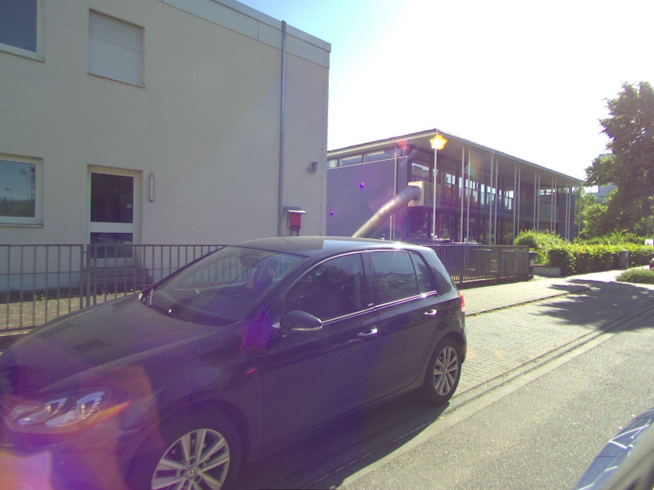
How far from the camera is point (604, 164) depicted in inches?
741

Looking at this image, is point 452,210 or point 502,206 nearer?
point 452,210

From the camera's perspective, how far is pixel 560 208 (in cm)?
3826

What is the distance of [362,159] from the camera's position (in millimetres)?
26374

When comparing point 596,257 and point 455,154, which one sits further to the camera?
point 455,154

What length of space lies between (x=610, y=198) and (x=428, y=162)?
1115 cm

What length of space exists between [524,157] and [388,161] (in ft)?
36.3

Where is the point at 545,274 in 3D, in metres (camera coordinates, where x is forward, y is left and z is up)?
(17.59, -9.01, -1.17)

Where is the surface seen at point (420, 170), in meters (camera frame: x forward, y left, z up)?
(27.78, -6.25, 4.80)

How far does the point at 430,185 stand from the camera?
23.5m

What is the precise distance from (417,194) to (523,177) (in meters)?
19.3

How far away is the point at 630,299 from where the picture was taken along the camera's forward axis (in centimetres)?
1143

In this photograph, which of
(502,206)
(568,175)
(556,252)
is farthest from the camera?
(568,175)

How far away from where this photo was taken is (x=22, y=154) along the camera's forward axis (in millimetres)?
8515

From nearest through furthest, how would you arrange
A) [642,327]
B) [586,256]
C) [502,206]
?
[642,327] < [586,256] < [502,206]

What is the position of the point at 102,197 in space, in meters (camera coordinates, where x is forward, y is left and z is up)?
(13.31, 7.66, 1.55)

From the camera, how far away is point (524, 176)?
3728 cm

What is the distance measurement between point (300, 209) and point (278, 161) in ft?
5.79

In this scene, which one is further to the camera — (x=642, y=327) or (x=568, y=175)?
(x=568, y=175)

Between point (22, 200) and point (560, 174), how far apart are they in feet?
125

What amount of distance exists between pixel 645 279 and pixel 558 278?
3.56 metres

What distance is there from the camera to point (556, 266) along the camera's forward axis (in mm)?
18205

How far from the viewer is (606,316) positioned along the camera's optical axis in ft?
28.8
